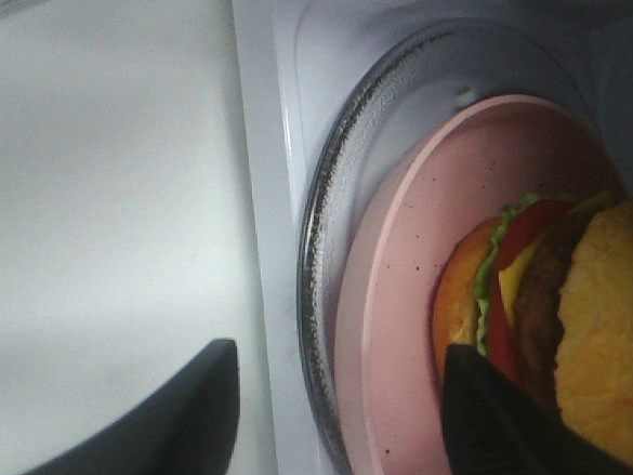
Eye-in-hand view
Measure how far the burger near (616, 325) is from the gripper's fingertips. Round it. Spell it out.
Nine centimetres.
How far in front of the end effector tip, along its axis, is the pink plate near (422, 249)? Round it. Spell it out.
Nine centimetres.
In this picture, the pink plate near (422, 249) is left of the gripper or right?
Right.
